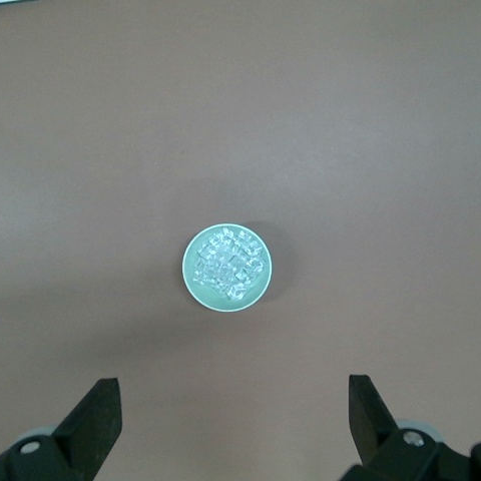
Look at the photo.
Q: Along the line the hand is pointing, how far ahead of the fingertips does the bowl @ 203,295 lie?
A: Estimated 436 millimeters.
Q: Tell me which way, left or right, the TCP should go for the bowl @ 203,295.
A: Confirmed: left.
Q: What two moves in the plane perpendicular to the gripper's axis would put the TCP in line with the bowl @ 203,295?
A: It's 74 millimeters left and 74 millimeters down.
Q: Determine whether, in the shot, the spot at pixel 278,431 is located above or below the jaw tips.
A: In the shot, the spot at pixel 278,431 is below the jaw tips.
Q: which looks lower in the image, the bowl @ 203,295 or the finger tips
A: In the image, the finger tips appear lower than the bowl @ 203,295.
